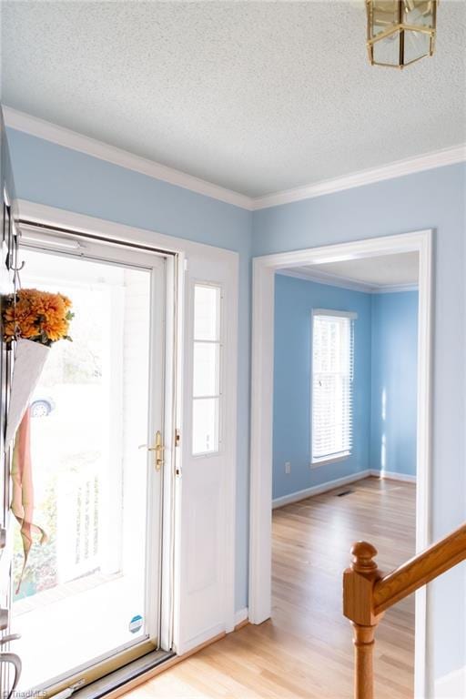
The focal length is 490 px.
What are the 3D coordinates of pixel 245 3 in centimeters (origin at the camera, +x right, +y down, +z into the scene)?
(3, -95, 136)

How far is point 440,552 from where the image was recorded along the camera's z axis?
108cm

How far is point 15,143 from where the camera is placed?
2.05 metres

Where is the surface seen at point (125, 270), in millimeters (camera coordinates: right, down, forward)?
(-710, -518, 3254)

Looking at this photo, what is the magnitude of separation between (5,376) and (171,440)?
146 centimetres

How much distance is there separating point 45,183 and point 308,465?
4772 millimetres

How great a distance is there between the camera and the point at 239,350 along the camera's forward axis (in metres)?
3.08

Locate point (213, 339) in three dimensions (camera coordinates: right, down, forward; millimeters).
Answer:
(-116, -57, 2938)

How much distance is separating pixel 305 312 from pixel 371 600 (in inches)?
196

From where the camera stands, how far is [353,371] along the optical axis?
6.88 meters

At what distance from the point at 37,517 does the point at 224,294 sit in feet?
6.02

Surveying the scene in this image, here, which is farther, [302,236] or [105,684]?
[302,236]

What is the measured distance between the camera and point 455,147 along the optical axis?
2311mm

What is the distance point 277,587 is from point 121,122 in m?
3.19

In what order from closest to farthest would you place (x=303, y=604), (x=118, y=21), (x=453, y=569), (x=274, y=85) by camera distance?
(x=118, y=21), (x=274, y=85), (x=453, y=569), (x=303, y=604)

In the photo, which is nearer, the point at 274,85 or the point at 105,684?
the point at 274,85

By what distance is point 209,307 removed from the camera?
116 inches

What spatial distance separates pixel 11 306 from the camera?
1.49 meters

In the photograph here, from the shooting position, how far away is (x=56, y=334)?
1591mm

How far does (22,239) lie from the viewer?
2.24m

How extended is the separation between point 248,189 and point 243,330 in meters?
0.85

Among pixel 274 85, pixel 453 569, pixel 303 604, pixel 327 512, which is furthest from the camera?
pixel 327 512

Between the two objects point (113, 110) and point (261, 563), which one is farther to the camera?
point (261, 563)
